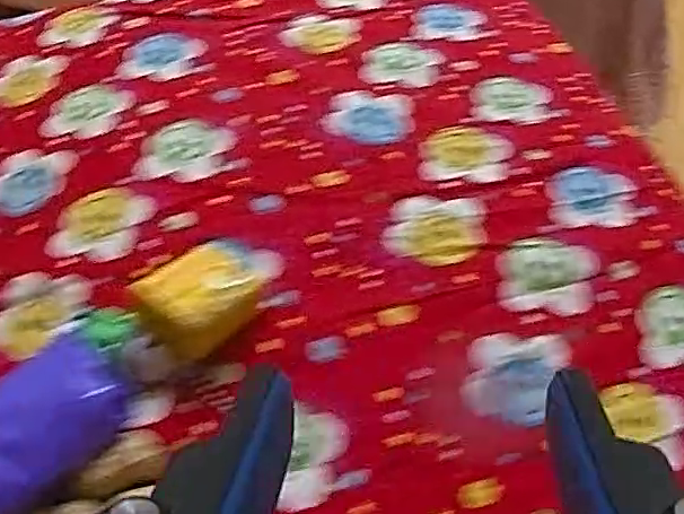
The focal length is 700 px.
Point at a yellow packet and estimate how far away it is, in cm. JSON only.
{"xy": [200, 302], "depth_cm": 21.0}
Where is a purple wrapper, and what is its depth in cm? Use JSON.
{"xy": [19, 454], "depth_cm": 16.6}
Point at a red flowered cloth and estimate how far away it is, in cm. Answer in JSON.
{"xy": [211, 183], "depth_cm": 28.3}
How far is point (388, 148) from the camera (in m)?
0.313
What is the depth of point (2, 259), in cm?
23.9
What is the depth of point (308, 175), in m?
0.294
